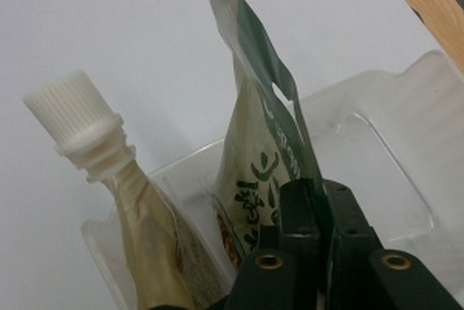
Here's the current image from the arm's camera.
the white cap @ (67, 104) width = 16 mm
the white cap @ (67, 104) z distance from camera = 86 mm
